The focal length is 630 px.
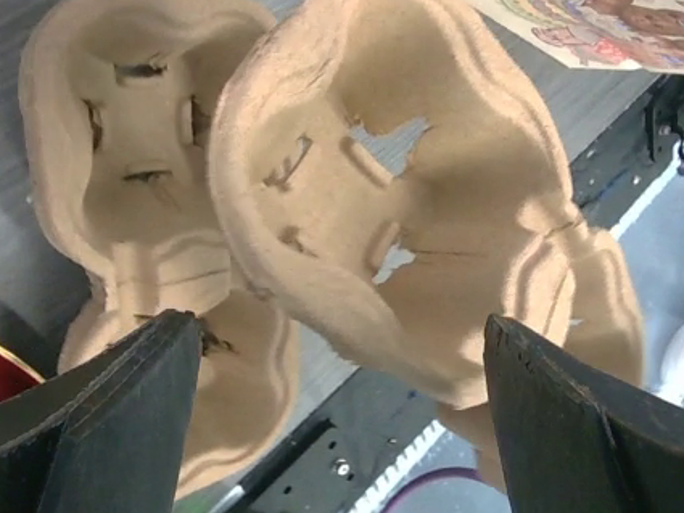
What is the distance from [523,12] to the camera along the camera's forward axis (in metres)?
0.371

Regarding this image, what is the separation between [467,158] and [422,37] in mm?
48

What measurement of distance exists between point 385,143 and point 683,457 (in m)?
0.324

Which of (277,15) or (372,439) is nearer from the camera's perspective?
(277,15)

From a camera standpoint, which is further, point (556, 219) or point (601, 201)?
point (601, 201)

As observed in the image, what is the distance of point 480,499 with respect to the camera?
597mm

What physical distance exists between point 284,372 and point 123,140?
12.8 cm

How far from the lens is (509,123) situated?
187 mm

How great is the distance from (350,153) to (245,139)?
0.073 metres

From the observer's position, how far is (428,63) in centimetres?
18.1

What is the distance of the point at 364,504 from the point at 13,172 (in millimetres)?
344

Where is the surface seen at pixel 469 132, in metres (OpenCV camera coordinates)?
(0.040, -0.039, 0.198)

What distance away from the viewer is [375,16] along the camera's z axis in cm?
16.5

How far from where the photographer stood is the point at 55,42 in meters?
0.195

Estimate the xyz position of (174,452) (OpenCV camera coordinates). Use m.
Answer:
(-0.034, 0.040, 0.130)

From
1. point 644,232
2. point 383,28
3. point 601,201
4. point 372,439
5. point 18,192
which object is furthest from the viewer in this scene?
point 644,232

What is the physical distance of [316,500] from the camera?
17.11 inches

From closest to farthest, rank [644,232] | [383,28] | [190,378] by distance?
[190,378] < [383,28] < [644,232]

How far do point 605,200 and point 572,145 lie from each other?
0.090 m

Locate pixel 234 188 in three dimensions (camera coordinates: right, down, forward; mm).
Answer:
(-24, -15, 139)

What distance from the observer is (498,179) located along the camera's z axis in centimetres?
20.6

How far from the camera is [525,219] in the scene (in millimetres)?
202

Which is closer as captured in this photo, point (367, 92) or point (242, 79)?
point (242, 79)
